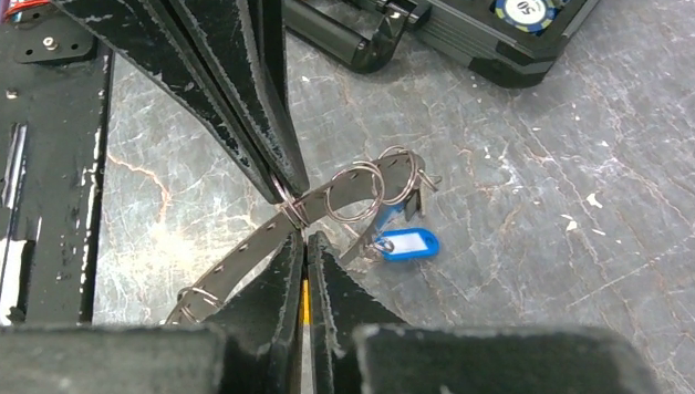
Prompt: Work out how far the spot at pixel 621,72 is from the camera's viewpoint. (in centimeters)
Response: 37.8

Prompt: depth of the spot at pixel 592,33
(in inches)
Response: 15.4

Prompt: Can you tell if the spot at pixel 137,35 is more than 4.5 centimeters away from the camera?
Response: yes

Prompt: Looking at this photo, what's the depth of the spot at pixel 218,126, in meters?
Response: 0.125

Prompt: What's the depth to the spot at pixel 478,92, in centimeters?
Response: 37.2

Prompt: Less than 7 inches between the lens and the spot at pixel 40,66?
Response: no

